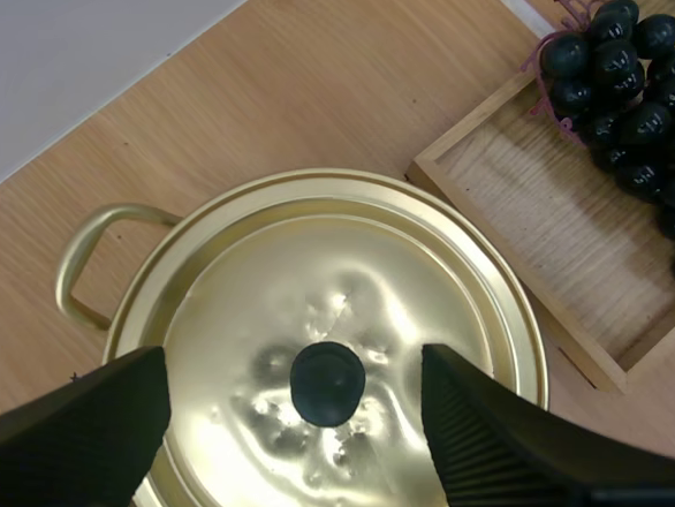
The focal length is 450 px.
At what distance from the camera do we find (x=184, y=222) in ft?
0.575

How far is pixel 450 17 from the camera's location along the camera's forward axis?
27.4cm

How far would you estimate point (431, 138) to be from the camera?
0.263 m

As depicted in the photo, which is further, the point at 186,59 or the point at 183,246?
the point at 186,59

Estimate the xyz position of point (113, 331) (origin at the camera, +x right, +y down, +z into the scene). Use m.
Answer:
(-0.085, 0.029, 0.169)

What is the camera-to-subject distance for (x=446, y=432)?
0.317ft

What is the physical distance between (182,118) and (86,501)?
0.225m

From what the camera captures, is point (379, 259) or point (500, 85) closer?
point (379, 259)

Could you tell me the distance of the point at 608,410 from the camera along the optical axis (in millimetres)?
241

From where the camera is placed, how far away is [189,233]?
17.6 cm

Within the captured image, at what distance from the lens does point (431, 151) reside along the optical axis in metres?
0.237

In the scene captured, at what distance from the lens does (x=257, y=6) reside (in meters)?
0.274

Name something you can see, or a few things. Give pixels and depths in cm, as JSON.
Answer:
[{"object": "black knob", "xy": [327, 383], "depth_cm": 14.3}]

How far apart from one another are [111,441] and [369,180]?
128mm

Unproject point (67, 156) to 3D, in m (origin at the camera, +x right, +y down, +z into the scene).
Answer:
(-0.157, -0.057, 0.259)

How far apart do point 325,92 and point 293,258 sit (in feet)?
0.431

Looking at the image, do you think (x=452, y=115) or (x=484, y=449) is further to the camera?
(x=452, y=115)

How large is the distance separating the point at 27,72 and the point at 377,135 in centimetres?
21.4
